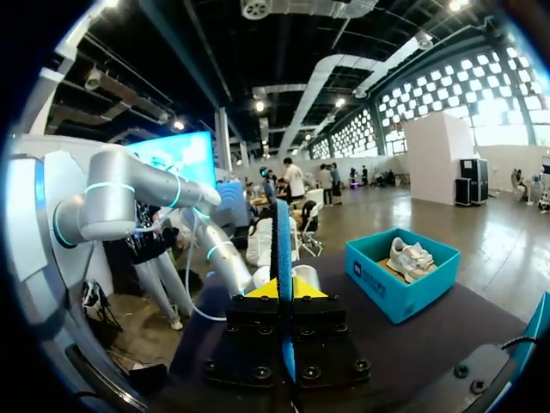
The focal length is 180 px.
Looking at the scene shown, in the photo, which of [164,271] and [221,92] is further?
[221,92]

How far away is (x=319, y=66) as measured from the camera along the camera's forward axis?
169.97 inches

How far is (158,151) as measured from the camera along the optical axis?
1.380m

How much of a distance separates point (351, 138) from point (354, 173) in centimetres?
168.7

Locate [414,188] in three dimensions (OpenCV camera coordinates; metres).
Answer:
(4.259, -0.788, 4.932)

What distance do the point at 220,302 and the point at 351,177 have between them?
7833mm

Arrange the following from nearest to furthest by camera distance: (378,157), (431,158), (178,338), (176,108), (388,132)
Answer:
(178,338), (431,158), (176,108), (388,132), (378,157)

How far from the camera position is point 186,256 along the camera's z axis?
3.266 meters

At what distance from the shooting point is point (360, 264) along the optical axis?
57.6cm

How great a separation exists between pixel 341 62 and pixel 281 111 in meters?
3.484

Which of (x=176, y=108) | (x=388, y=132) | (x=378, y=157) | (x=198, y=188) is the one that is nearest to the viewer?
(x=198, y=188)

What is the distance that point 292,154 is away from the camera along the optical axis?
7.632 metres

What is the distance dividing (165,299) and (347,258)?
5.403 ft

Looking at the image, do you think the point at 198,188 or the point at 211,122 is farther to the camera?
the point at 211,122

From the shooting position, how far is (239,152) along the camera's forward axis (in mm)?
7397

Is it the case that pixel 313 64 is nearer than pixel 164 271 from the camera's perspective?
No

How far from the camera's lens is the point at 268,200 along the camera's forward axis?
3578 mm

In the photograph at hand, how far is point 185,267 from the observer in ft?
9.130

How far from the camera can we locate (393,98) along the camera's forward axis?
5508 mm

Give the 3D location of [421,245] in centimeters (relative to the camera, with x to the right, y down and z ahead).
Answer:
(53.3, 13.5, 56.5)

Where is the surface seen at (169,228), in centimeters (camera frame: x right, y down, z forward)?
(-237.9, 34.1, 310.0)

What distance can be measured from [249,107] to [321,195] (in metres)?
5.494

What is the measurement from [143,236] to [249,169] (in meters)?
6.255
